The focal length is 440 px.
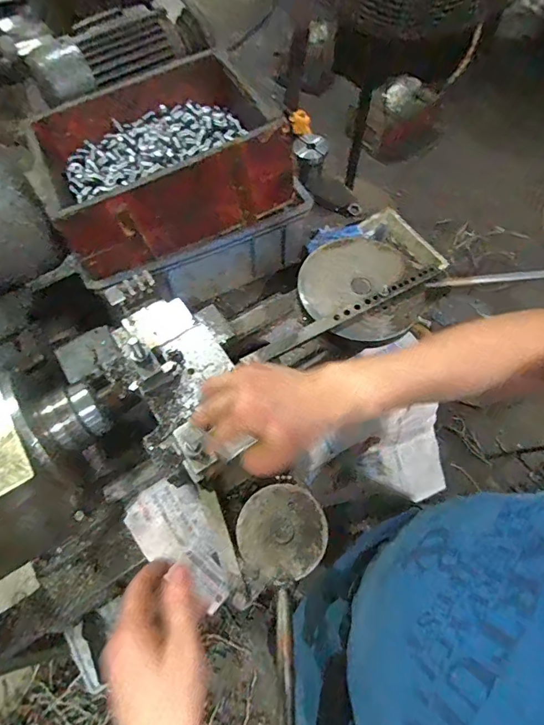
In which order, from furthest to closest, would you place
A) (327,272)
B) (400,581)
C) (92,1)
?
1. (92,1)
2. (327,272)
3. (400,581)

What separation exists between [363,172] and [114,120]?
4.959 feet

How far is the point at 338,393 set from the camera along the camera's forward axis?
14.19 inches

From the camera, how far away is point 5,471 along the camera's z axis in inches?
15.38

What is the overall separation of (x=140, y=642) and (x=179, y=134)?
692 mm

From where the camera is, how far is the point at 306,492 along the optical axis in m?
0.508

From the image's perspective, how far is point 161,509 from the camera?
642 mm

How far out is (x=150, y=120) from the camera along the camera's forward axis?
730 millimetres

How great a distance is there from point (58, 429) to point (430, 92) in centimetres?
229.7

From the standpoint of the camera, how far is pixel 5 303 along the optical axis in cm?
62.8

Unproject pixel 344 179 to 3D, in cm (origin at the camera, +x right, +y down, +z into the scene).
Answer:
(32.9, -82.7, 198.9)

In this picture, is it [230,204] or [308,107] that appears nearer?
[230,204]

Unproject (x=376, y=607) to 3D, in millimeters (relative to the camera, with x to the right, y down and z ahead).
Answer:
(85, 201, 360)

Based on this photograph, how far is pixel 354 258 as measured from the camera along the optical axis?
690 mm

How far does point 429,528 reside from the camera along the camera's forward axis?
36.6 centimetres

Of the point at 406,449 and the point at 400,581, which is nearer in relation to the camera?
the point at 400,581

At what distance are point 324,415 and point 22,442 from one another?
28.0 centimetres

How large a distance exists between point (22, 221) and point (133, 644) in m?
0.569

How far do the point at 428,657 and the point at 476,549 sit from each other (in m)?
0.080

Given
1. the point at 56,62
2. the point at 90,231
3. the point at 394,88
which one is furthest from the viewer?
the point at 394,88

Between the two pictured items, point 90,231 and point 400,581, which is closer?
point 400,581

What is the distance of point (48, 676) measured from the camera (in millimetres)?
1115

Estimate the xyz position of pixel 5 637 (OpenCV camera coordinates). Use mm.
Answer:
(-354, 365, 584)
